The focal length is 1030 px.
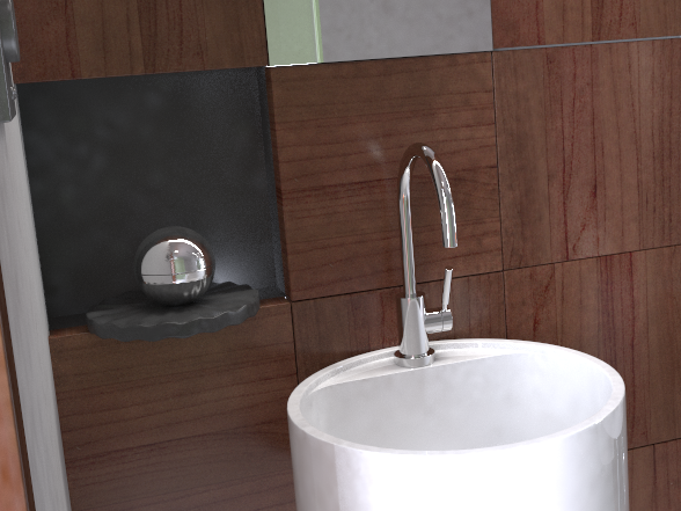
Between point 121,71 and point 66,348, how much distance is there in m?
0.36

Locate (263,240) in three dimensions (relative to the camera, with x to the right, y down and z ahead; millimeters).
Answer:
(-111, -22, 1508)

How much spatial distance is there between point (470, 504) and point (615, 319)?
574 millimetres

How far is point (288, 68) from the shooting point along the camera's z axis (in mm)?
1355

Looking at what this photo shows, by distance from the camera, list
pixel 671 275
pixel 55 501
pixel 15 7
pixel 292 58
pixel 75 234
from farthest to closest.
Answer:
pixel 671 275 > pixel 75 234 > pixel 292 58 > pixel 15 7 > pixel 55 501

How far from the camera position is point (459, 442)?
143cm

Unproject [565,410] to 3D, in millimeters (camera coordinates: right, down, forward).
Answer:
(307, 212, 1389)

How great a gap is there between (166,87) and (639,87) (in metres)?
0.69

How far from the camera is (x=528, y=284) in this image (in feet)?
4.92

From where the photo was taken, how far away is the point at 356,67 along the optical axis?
1.38 metres

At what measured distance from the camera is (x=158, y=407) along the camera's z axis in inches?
54.8

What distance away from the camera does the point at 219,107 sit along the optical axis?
1.46 m

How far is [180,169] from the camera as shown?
1.46 metres

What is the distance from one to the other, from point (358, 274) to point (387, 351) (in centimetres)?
12

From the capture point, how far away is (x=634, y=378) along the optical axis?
158 cm

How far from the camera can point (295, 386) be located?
1436mm

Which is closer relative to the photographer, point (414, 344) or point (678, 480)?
point (414, 344)

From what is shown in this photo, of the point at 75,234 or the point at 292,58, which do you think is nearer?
the point at 292,58

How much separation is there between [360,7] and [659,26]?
462 millimetres

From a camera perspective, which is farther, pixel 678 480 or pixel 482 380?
pixel 678 480

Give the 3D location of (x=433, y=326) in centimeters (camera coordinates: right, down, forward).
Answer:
(13, 10, 140)

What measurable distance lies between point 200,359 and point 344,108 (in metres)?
0.39

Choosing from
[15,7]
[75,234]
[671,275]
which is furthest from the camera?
[671,275]
